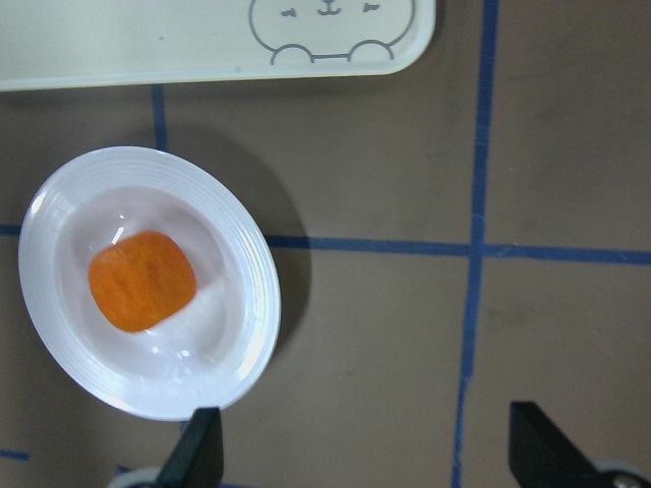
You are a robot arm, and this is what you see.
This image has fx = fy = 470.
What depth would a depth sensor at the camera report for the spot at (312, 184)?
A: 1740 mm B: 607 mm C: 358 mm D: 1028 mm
C: 358 mm
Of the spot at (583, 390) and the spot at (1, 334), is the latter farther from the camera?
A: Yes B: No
A: Yes
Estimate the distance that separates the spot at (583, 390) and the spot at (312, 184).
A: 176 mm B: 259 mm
B: 259 mm
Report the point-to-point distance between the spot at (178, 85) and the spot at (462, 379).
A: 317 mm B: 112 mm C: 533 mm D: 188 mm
A: 317 mm
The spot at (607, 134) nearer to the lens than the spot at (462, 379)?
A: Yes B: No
A: Yes
